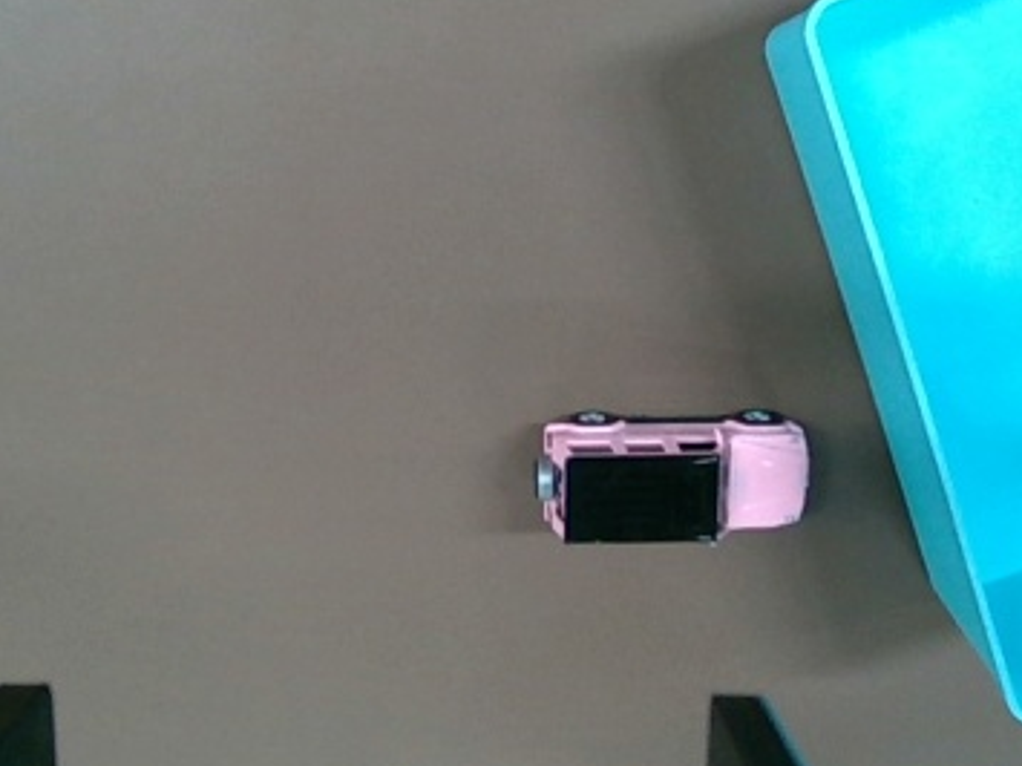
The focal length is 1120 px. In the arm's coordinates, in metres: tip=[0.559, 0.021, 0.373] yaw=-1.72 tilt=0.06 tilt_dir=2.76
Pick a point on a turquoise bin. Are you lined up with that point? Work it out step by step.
Turquoise bin: pixel (879, 338)
Where the gripper would land: (444, 296)
Offset right in the image ≈ 0.187 m
Offset up in the image ≈ -0.010 m
Image right, in the arm's axes = (cos(yaw), sin(yaw)) = (cos(-1.72), sin(-1.72)) = (-0.149, -0.989)
Image up, in the arm's axes = (-sin(yaw), cos(yaw)) = (0.989, -0.149)
Move = offset right × image right + offset up × image up = 0.187 × (-0.149, -0.989) + (-0.010) × (0.989, -0.149) = (-0.038, -0.183) m
Target = tip + move = (0.559, 0.021) + (-0.038, -0.183) = (0.521, -0.162) m
Length of the move = √((-0.038)² + (-0.183)²) = 0.187 m
Lined up (within 0.02 m)? 0.187 ≥ 0.02, so no
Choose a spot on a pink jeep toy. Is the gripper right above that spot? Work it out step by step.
Pink jeep toy: pixel (672, 476)
Where the gripper would land: (444, 296)
Offset right in the image ≈ 0.102 m
Offset up in the image ≈ -0.077 m
Image right, in the arm's axes = (cos(yaw), sin(yaw)) = (cos(-1.72), sin(-1.72)) = (-0.149, -0.989)
Image up, in the arm's axes = (-sin(yaw), cos(yaw)) = (0.989, -0.149)
Move = offset right × image right + offset up × image up = 0.102 × (-0.149, -0.989) + (-0.077) × (0.989, -0.149) = (-0.091, -0.089) m
Target = tip + move = (0.559, 0.021) + (-0.091, -0.089) = (0.468, -0.068) m
Length of the move = √((-0.091)² + (-0.089)²) = 0.127 m
Lined up (within 0.02 m)? 0.127 ≥ 0.02, so no
